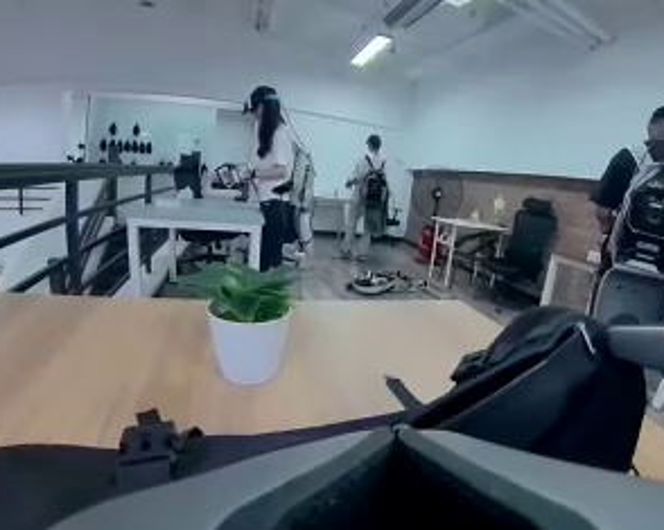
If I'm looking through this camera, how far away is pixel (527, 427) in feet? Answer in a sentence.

The camera is separated from pixel (527, 427) by 0.6ft.

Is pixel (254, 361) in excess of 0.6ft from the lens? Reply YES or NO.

YES

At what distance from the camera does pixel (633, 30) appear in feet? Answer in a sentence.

Pixel (633, 30) sits 6.3ft from the camera.

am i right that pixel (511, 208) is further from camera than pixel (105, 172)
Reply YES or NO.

YES

